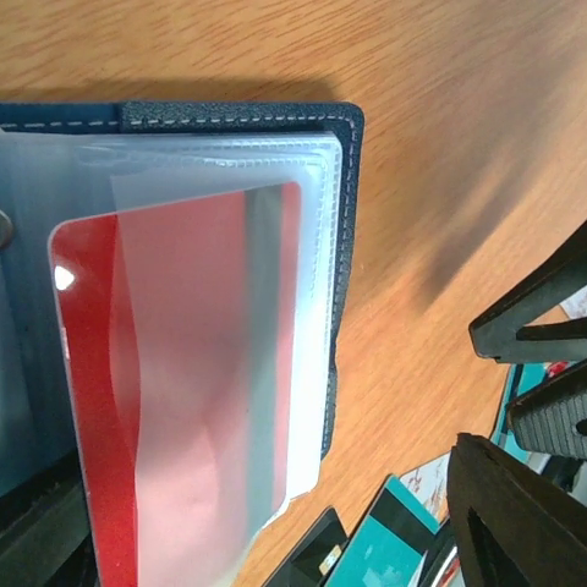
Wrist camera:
Tool tip moves 2 in along its heading. Still short of the teal credit card at [390, 543] afterwards?
Yes

If I wanted my jaws lined up with the teal credit card at [390, 543], how far would I slide sideways? Tell me briefly.
Best guess: 1.8 in right.

